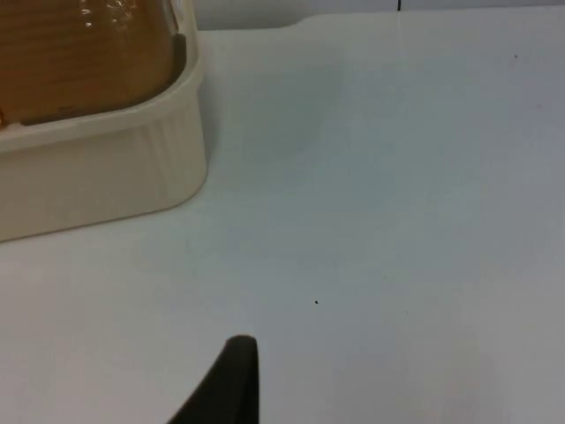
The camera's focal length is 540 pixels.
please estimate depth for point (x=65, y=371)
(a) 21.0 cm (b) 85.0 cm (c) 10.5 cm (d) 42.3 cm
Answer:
(d)
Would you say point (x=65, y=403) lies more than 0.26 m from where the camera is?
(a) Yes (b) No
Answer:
(a)
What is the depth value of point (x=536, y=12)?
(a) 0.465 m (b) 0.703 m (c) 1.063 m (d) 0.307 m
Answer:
(b)
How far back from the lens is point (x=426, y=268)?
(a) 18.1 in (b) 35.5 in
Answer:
(a)
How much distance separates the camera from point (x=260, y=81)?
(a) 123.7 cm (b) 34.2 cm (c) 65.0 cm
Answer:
(c)
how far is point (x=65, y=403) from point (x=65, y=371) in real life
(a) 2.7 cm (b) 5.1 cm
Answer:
(a)
